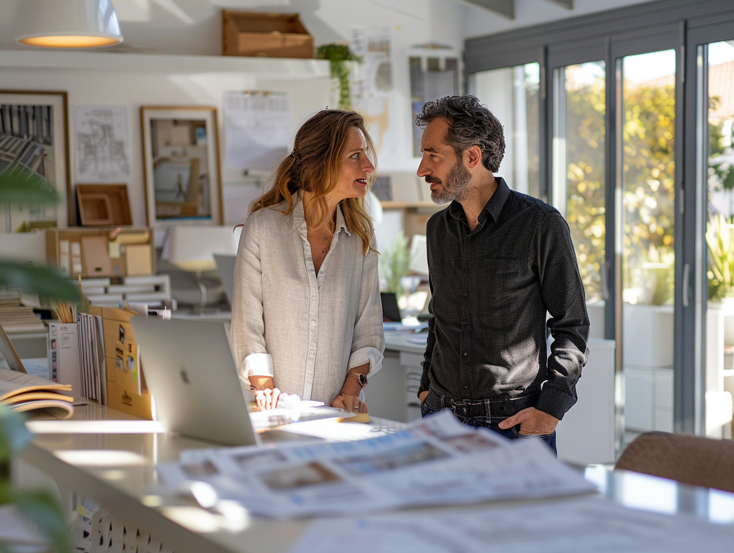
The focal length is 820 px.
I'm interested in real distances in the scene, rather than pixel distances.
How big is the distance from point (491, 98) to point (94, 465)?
5.24 meters

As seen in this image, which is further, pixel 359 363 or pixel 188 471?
pixel 359 363

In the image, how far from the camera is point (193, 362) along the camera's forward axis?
4.95 feet

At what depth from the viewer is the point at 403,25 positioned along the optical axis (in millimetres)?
6277

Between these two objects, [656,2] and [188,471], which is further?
[656,2]

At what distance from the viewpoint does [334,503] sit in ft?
3.34

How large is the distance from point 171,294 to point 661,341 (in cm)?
315

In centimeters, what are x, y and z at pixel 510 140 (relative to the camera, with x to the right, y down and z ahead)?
(105, -100, 606)

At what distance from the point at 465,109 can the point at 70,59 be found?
3.56m

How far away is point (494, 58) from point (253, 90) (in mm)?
1807

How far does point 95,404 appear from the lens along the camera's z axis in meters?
2.16

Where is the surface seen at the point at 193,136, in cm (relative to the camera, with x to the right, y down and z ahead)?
(-119, -96, 564)

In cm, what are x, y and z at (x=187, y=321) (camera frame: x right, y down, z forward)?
(-32, 8, 148)

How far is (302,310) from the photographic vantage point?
2184 mm

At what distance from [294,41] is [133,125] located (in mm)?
1226

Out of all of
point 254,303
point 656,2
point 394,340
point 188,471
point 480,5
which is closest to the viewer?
point 188,471

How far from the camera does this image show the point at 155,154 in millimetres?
5547

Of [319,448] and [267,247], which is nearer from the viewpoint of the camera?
[319,448]

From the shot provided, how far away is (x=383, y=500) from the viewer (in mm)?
1024

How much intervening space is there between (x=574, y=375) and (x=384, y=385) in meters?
2.04

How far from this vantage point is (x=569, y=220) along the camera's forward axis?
5562 mm

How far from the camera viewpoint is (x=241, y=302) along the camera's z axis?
2.18 meters

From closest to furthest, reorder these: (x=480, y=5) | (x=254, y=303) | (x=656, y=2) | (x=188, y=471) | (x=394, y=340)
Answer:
(x=188, y=471)
(x=254, y=303)
(x=394, y=340)
(x=656, y=2)
(x=480, y=5)
